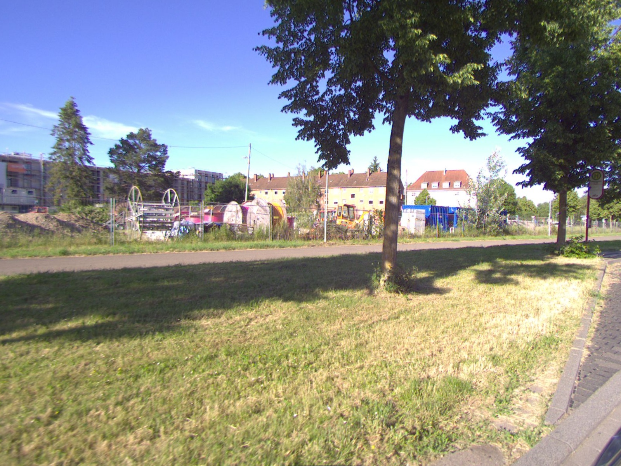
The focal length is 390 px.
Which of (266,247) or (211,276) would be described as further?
(266,247)

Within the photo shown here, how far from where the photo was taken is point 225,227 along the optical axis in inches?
707

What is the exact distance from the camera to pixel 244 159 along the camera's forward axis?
40938mm

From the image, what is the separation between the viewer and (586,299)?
6.53m

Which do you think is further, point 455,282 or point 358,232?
point 358,232

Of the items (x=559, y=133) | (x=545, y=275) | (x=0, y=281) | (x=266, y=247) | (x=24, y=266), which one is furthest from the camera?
(x=266, y=247)

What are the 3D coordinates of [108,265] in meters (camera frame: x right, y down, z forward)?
(-5.48, 0.85, 10.73)

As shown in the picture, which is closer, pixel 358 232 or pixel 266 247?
pixel 266 247

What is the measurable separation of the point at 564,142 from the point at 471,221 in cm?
1861

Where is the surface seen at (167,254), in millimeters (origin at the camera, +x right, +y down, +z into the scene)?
(-4894, 697, 13475)

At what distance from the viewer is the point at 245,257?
1319cm

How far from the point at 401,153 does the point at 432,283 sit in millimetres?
2956

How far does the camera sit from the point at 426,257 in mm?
13032

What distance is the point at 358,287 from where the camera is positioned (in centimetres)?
824

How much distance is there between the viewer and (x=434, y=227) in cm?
2808

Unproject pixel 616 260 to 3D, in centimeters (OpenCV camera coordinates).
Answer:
(1084, 95, 1317)

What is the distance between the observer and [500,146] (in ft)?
108

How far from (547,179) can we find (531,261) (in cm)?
347

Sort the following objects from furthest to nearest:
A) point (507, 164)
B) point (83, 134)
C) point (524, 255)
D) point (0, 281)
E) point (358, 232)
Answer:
point (83, 134), point (507, 164), point (358, 232), point (524, 255), point (0, 281)

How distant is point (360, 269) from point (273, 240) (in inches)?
338

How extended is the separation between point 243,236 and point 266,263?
7907 millimetres

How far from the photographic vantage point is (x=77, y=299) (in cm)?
677

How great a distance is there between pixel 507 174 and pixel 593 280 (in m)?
26.7
